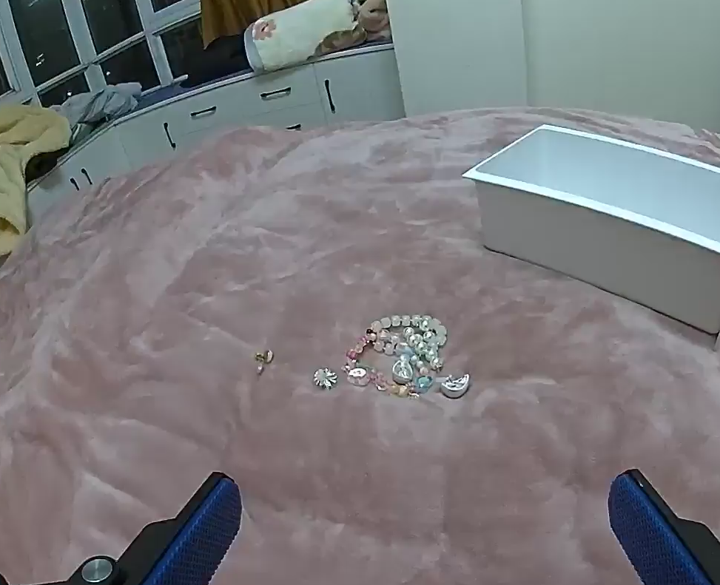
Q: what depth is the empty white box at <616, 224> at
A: 34.8 centimetres
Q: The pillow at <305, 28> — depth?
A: 148.5 centimetres
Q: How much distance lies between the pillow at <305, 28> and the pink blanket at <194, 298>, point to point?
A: 138.7 centimetres
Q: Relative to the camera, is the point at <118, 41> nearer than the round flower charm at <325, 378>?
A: no
